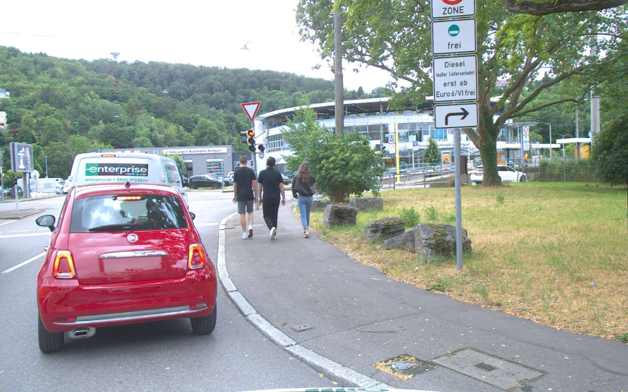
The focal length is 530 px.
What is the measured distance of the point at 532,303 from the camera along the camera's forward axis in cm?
570

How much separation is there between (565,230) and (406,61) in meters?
5.27

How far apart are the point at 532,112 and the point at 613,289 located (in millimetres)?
21686

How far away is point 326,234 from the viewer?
11.8 metres

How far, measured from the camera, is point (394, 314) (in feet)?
18.5

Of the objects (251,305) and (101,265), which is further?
(251,305)

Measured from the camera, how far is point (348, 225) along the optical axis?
40.4ft

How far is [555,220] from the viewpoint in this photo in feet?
38.3

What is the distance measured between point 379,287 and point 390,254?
6.62 feet

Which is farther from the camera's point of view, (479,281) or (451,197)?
(451,197)

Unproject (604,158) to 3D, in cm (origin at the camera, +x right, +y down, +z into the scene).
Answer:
(1419, -163, 2624)

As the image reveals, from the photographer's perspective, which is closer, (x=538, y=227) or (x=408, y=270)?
(x=408, y=270)

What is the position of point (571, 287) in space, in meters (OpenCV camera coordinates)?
(2.94, 1.05, 6.15)

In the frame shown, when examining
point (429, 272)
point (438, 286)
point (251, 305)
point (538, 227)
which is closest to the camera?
point (251, 305)

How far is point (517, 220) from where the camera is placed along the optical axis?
40.2 ft

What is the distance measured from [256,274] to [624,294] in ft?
15.8

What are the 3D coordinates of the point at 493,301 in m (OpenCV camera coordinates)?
(1.96, 1.16, 5.93)

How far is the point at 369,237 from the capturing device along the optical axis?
10.4 m

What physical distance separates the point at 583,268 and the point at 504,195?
1434 centimetres

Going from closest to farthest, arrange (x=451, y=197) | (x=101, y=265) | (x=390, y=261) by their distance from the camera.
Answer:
(x=101, y=265) → (x=390, y=261) → (x=451, y=197)

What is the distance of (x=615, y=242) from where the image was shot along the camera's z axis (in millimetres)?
8484

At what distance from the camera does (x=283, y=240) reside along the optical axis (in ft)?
37.4

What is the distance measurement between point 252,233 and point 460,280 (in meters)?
5.90
